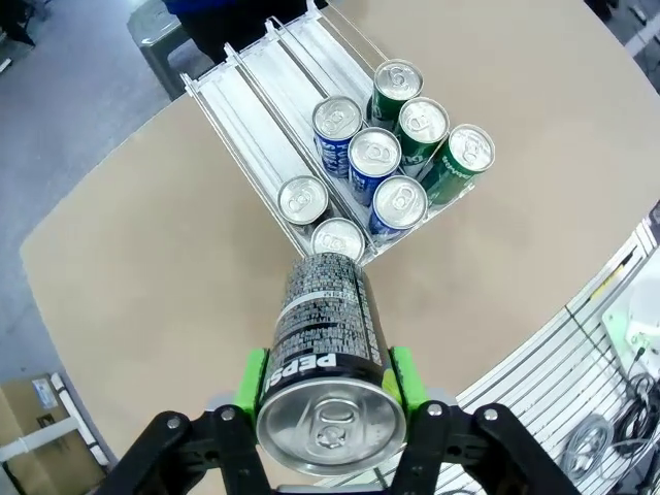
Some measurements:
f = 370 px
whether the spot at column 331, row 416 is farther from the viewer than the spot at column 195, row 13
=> no
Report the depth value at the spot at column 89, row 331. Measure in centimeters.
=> approximately 49.3 cm
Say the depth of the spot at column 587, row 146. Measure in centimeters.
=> approximately 47.9 cm
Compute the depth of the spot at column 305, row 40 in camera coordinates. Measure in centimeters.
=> approximately 51.1 cm
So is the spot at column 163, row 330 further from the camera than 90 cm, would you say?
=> no
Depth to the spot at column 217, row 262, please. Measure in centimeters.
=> approximately 49.2 cm
